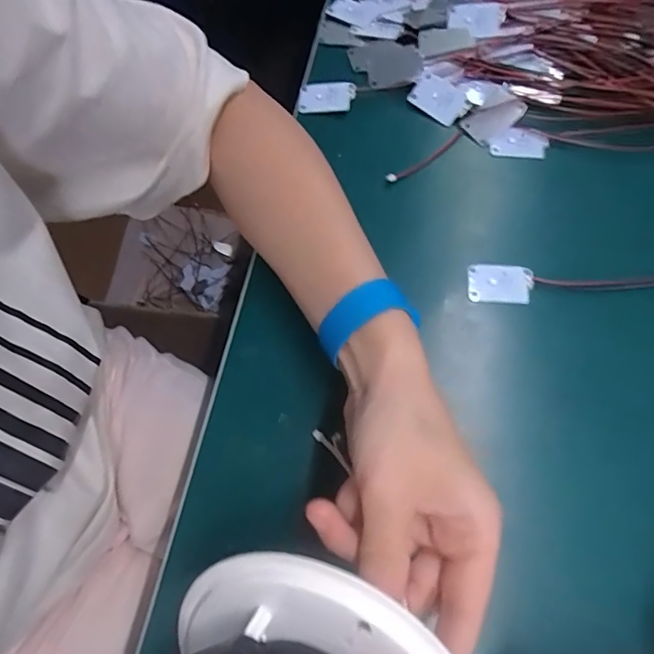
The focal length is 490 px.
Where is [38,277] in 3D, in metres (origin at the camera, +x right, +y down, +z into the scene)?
(-0.159, -0.027, 0.269)

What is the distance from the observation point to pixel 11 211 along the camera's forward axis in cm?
25.1

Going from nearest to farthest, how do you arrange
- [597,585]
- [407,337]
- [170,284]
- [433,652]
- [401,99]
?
[433,652] < [407,337] < [597,585] < [401,99] < [170,284]

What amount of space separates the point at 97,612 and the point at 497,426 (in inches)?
13.14

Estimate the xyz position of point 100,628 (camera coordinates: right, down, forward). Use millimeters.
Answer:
(-176, 234, 379)

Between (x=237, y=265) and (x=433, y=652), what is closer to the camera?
(x=433, y=652)

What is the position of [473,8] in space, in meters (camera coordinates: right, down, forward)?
(0.106, -0.230, 0.354)

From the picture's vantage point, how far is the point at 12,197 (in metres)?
0.251

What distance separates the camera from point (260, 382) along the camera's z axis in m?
0.289

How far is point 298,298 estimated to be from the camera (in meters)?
0.270

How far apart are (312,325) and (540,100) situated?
0.784 ft

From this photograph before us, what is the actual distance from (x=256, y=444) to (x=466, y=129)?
0.847 ft

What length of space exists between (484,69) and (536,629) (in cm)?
35.6

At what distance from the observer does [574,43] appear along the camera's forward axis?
0.344m

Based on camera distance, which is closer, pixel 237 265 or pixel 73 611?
pixel 73 611

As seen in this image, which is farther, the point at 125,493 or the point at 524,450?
the point at 125,493

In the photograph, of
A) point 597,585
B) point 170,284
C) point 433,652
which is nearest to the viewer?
point 433,652

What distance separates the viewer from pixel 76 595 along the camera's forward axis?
0.364m

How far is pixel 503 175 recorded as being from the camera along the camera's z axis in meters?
0.342

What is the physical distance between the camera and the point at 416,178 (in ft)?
1.107

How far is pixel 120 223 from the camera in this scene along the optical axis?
106.2cm

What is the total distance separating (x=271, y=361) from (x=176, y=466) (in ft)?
0.553

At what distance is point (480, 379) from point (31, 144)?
0.901ft
